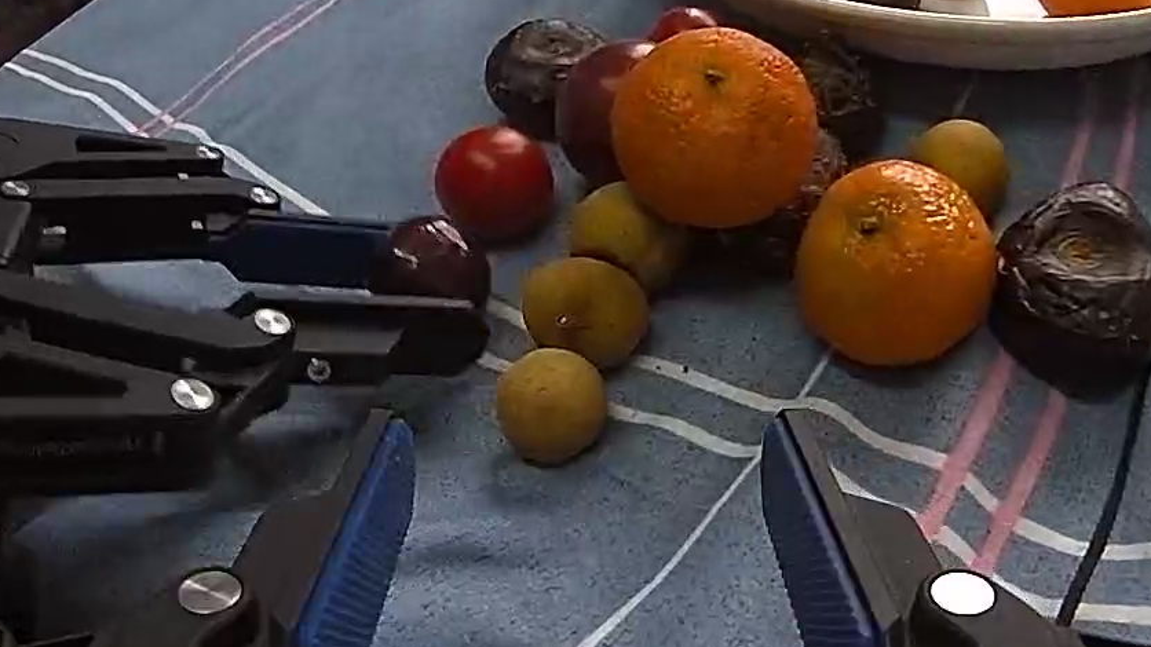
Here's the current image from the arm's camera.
**Question:** If your backpack had only a little room left, which would be harder to squeeze in: the small yellow fruit at 551,399 or the tangerine at 711,120?
**Answer:** The tangerine.

**Question:** If a gripper can open just wide enough to grasp the tangerine at 711,120, can it open wide enough to grasp the small yellow fruit at 551,399?
**Answer:** Yes.

**Question:** If a gradient fades the image to black at its top edge, which of the small yellow fruit at 551,399 or the tangerine at 711,120 would be dimmed more?
**Answer:** The tangerine.

